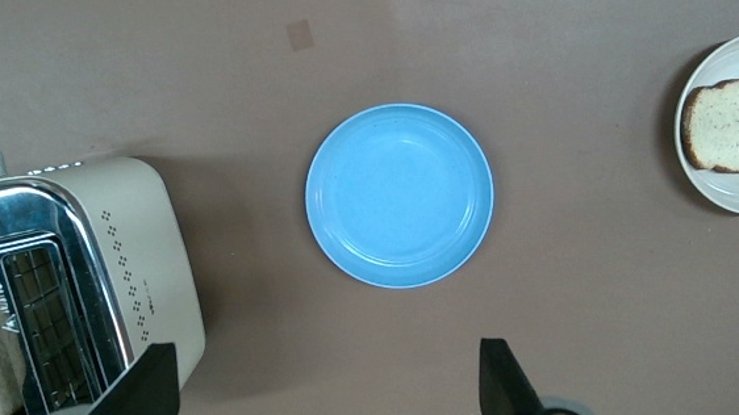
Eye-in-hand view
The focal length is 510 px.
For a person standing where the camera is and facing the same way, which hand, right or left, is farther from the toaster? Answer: right
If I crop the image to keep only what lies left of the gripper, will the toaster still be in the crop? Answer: yes
